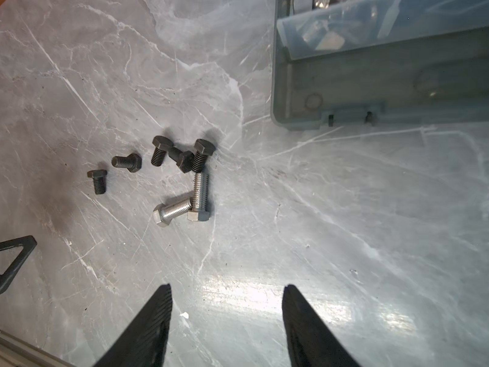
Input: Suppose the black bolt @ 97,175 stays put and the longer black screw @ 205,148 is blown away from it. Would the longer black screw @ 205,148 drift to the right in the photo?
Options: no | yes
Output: yes
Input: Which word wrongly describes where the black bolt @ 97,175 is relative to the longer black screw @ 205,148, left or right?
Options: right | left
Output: right
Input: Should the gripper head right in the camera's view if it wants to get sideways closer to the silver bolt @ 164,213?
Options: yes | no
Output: no
